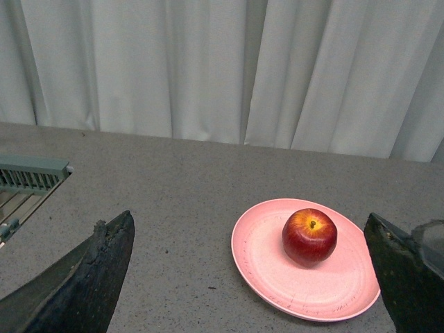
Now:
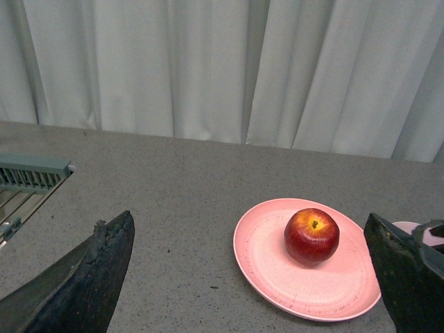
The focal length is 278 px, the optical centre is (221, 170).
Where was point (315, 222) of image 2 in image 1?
[313, 222]
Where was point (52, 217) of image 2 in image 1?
[50, 218]
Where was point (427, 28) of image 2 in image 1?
[424, 28]
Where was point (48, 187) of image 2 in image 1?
[47, 188]
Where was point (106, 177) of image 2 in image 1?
[104, 178]
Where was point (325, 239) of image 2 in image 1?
[323, 239]
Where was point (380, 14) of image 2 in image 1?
[377, 14]
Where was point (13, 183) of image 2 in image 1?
[11, 184]
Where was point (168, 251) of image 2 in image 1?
[166, 252]
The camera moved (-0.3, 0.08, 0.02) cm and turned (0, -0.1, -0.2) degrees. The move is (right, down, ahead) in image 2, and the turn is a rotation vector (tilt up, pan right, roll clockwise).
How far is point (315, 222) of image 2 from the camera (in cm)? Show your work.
Same point in image 1: (313, 222)
Lens distortion: small
With the camera's turn undone = (313, 222) rotated by (0, 0.1, 0.2) degrees = (313, 222)
Parallax in x = 313 - 315 = -2 px, too small to triangulate
Estimated depth ≈ 39.8 cm
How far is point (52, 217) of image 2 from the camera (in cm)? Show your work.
Same point in image 1: (50, 218)
Lens distortion: small
With the camera's turn undone = (50, 218) rotated by (0, 0.1, 0.2) degrees = (51, 217)
Parallax in x = 51 - 52 = -1 px, too small to triangulate
Estimated depth ≈ 49.0 cm
